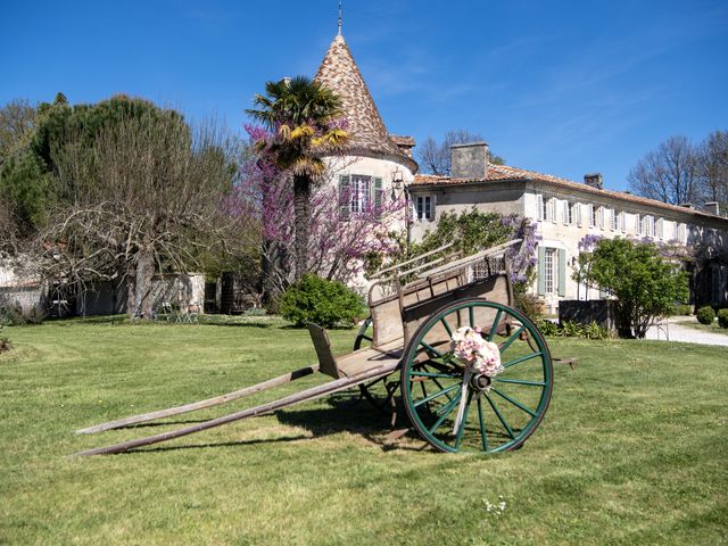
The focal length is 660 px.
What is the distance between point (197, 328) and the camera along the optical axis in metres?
19.3

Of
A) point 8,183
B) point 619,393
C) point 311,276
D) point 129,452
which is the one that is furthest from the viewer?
point 8,183

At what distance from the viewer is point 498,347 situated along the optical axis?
5.38m

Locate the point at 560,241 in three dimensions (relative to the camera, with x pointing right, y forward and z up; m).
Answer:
(8.64, 29.03, 1.38)

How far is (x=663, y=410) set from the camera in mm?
6969

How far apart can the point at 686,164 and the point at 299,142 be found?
141 feet

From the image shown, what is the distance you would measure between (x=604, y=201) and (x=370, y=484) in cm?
3073

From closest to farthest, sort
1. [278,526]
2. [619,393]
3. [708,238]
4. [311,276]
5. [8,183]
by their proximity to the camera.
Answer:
[278,526] → [619,393] → [311,276] → [8,183] → [708,238]

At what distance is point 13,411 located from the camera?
275 inches

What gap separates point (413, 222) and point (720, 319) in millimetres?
12560

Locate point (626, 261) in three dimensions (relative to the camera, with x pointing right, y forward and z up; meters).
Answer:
(6.41, 16.11, 0.29)

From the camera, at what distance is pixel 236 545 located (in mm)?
3500

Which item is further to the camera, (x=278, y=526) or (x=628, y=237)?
(x=628, y=237)

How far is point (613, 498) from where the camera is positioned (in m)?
4.18

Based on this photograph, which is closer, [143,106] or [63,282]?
[63,282]

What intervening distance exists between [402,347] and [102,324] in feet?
57.3

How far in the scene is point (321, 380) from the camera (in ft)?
30.1

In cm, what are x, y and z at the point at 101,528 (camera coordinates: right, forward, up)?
(-148, 371, -144)

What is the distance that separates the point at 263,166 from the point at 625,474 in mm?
22627

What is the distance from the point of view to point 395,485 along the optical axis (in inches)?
176

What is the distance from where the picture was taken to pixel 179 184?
72.8 ft

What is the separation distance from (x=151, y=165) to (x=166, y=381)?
14.3 metres

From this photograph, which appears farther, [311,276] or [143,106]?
[143,106]
